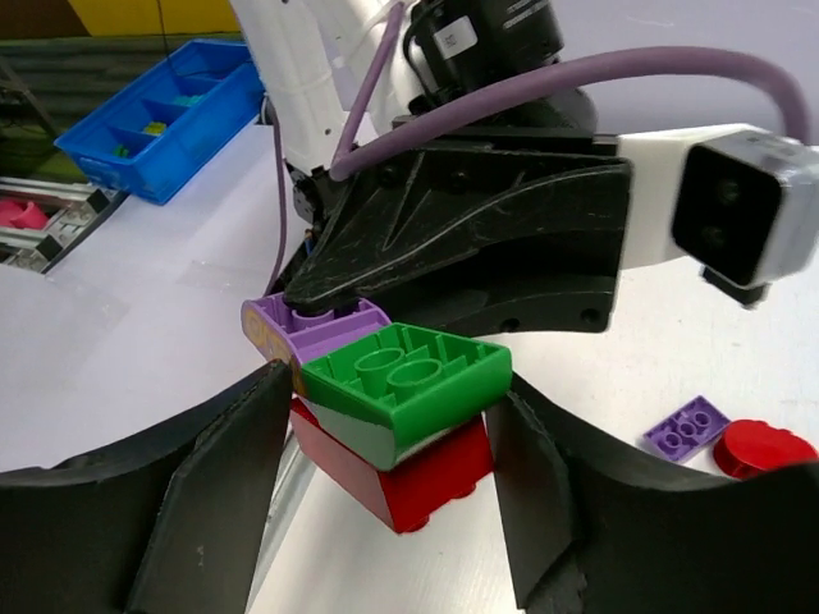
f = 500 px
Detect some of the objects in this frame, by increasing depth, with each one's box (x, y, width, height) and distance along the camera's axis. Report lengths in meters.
1. red round toy brick: [713, 420, 106, 58], 0.379 m
2. purple toy brick: [644, 397, 87, 66], 0.405 m
3. pink plastic object: [10, 202, 39, 28], 0.804 m
4. pink plastic object: [0, 200, 23, 28], 0.824 m
5. blue plastic bin: [55, 40, 209, 165], 0.843 m

